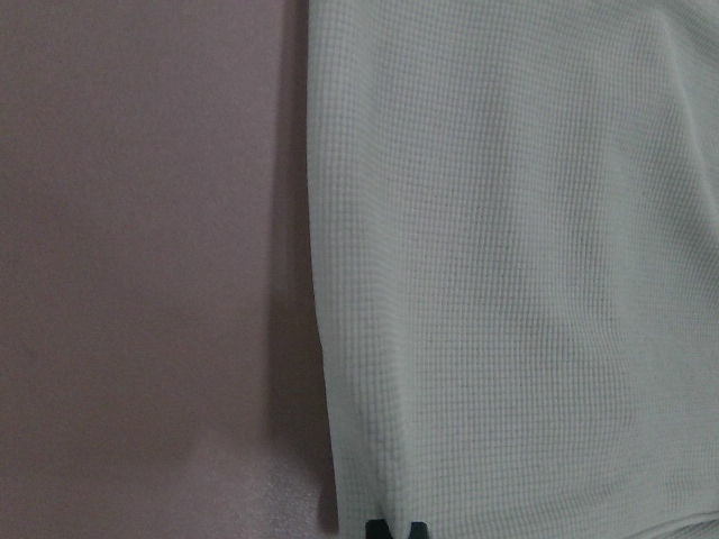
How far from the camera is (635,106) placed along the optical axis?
0.705ft

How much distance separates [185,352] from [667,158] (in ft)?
0.678

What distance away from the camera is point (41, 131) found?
0.442 ft

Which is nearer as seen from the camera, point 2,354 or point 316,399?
point 2,354

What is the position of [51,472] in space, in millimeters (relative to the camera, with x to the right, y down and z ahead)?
(-81, 53, 137)

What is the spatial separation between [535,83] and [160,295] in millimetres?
152

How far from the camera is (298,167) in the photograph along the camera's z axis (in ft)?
0.529

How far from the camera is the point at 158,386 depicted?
0.481 ft

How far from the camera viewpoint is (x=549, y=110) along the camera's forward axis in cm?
19.9

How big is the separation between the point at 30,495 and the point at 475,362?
5.49 inches

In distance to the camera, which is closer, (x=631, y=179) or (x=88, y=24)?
(x=88, y=24)

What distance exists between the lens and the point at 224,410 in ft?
0.504

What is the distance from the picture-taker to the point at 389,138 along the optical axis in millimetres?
175

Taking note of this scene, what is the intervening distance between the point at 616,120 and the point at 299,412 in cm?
16.9

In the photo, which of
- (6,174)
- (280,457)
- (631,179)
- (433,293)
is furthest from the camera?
(631,179)

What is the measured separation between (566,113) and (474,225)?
6.1 centimetres

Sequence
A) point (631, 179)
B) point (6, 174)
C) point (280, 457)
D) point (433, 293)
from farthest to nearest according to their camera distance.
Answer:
point (631, 179) → point (433, 293) → point (280, 457) → point (6, 174)

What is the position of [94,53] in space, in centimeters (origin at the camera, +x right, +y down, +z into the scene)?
(-7.1, -5.9, 13.9)

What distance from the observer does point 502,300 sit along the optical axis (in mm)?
191

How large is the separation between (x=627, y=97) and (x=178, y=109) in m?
0.176

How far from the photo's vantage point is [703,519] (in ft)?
0.751

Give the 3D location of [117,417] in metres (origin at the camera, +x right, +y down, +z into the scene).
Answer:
(-0.066, 0.040, 0.143)
